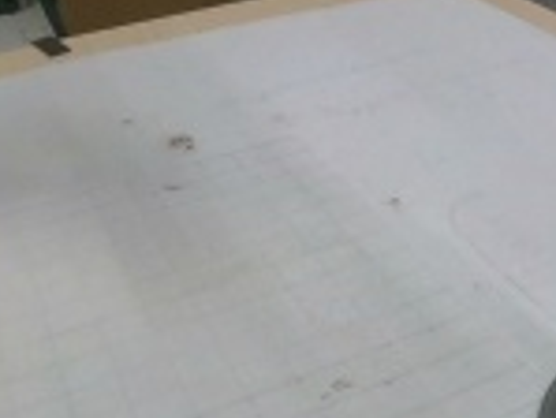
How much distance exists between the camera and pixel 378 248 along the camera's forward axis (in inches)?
17.60

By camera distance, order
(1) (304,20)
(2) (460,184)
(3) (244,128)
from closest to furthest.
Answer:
(2) (460,184), (3) (244,128), (1) (304,20)

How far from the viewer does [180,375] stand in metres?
0.38

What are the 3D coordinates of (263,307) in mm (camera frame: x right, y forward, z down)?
(-7, 412, 48)

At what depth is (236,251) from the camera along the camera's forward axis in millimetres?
451

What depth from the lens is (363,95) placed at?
599 millimetres

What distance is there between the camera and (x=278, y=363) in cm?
38.0

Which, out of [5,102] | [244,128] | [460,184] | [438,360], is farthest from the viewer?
[5,102]

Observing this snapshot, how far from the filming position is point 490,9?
72.8 centimetres

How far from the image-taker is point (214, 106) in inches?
23.41

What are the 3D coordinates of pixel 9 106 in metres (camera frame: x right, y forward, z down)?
(-0.204, 0.612, -0.079)

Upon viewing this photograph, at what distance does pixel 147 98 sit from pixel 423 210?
24.4cm

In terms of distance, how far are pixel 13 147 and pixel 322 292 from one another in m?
0.26

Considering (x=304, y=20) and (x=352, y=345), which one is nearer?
(x=352, y=345)

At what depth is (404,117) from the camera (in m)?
0.57

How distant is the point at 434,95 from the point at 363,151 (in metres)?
0.10

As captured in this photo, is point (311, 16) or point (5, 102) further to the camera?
point (311, 16)

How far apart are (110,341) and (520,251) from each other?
0.716 feet

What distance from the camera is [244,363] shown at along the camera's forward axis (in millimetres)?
381

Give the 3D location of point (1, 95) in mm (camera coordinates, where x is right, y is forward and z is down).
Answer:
(-216, 629, -90)

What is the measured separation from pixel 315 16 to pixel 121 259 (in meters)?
0.36

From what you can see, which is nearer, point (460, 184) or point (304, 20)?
point (460, 184)

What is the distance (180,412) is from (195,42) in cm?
40.6
